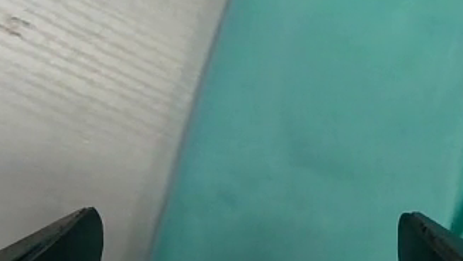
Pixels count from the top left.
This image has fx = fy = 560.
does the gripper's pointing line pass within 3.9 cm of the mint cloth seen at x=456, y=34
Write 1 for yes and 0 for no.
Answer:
0
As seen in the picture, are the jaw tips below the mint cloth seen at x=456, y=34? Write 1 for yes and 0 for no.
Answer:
1
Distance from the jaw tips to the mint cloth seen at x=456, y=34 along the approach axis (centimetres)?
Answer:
11.2 cm
